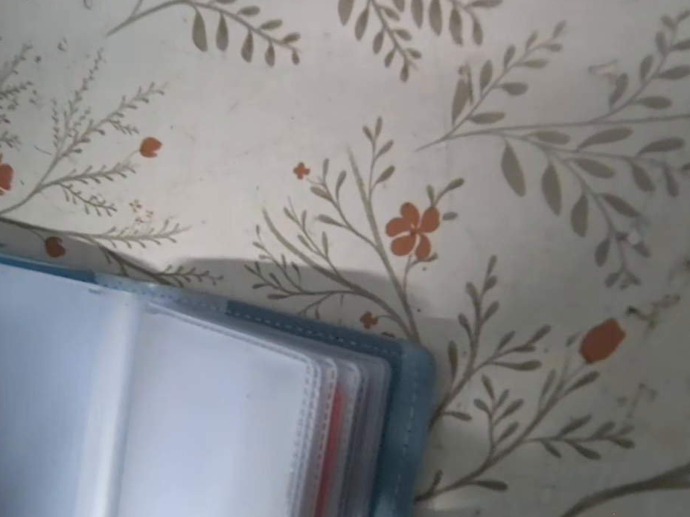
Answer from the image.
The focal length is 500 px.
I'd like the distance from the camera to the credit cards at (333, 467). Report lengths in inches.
Around 4.3 in

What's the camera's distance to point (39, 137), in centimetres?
Around 16.2 cm

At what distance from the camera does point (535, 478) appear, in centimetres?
Around 10.9 cm

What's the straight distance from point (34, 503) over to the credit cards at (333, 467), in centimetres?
Around 9.7 cm

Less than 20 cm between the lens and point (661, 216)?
Yes

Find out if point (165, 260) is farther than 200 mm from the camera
No

